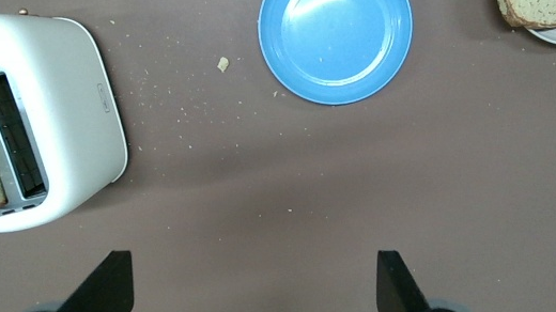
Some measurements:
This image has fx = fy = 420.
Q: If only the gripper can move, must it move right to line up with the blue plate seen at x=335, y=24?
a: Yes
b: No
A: a
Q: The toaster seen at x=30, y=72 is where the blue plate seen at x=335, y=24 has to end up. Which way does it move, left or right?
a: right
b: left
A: b
